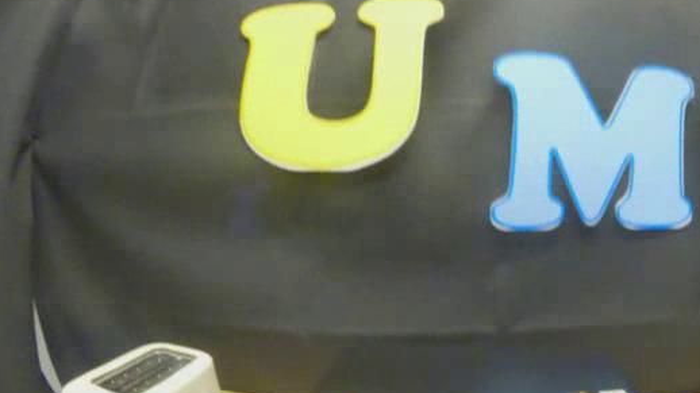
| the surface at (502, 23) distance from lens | 61.1 centimetres |
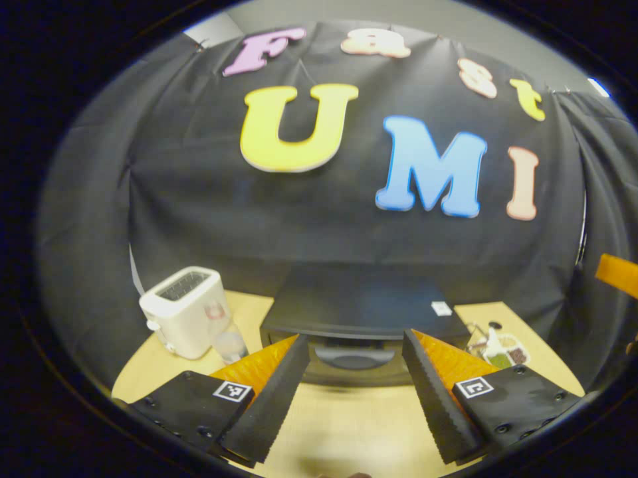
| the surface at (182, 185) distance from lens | 61.0 centimetres |
